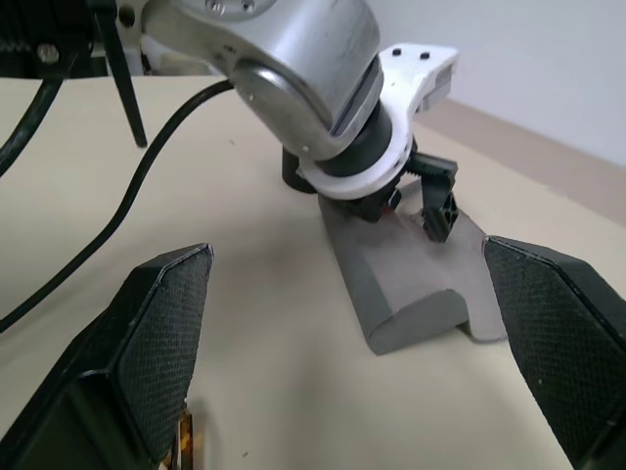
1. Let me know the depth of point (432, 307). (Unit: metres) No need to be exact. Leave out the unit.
0.20
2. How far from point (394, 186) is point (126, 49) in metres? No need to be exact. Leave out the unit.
0.16
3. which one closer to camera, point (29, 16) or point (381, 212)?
point (29, 16)
